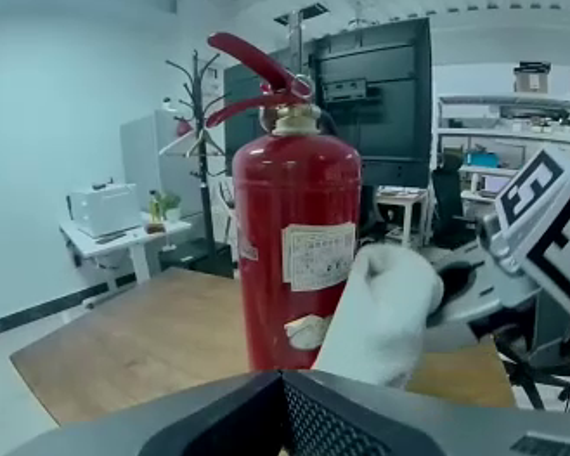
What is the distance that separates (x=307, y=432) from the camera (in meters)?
0.080

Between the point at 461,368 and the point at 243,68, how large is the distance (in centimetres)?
164.5

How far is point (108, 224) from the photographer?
1.246 meters

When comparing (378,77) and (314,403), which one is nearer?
(314,403)

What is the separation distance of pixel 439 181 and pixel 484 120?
5.215 ft

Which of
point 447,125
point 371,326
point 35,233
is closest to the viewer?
point 371,326

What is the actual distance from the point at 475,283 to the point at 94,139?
8.115 ft

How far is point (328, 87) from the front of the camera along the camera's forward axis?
3.344 feet

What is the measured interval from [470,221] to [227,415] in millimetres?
2523

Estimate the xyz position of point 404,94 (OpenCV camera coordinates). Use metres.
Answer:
(0.475, -0.531, 0.930)

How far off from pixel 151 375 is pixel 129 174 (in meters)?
2.001

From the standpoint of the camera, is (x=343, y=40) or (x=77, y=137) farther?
(x=77, y=137)

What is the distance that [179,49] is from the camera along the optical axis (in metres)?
2.180

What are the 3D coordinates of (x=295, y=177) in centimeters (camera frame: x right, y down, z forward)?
(0.8, -4.0, 20.6)

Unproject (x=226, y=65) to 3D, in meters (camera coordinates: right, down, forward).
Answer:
(-0.612, -1.724, 2.478)

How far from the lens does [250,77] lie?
52.69 inches

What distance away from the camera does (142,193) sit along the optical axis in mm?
1909

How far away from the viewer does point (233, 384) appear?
92 mm

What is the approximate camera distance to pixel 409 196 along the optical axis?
7.415ft

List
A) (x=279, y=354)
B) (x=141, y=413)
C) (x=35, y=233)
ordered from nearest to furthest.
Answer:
1. (x=141, y=413)
2. (x=279, y=354)
3. (x=35, y=233)

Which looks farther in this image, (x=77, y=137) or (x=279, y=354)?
(x=77, y=137)

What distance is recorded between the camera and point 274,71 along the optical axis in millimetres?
211

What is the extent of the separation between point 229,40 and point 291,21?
3.852 feet
